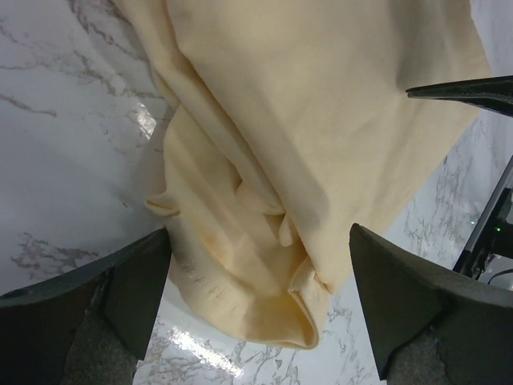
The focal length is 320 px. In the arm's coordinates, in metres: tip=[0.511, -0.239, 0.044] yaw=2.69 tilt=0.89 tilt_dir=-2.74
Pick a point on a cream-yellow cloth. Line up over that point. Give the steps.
Cream-yellow cloth: pixel (296, 140)
Where the gripper would land: (227, 218)
Gap right in the image ≈ 0.013 m
Gap up in the image ≈ 0.044 m
Image right, in the arm's axes = (cos(yaw), sin(yaw)) = (cos(2.69), sin(2.69)) = (-0.900, 0.436)
Image up, in the arm's axes = (-sin(yaw), cos(yaw)) = (-0.436, -0.900)
Move = gap right × image right + gap up × image up = 0.013 × (-0.900, 0.436) + 0.044 × (-0.436, -0.900) = (-0.031, -0.034) m
New position = tip + move = (0.511, -0.239) + (-0.031, -0.034) = (0.480, -0.273) m
Distance to move = √((-0.031)² + (-0.034)²) = 0.046 m
Lined up before moving (within 0.02 m)? 0.046 ≥ 0.02, so no
